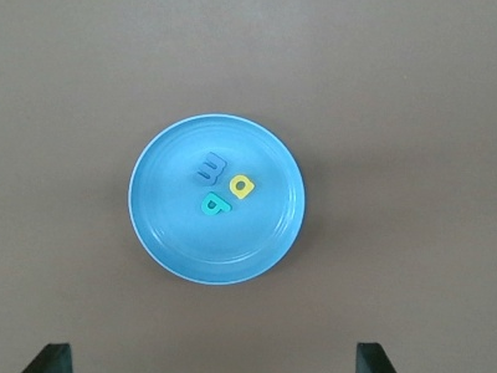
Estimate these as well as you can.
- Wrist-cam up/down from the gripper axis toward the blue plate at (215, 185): up
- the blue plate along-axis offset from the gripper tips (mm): 394
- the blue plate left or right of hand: left
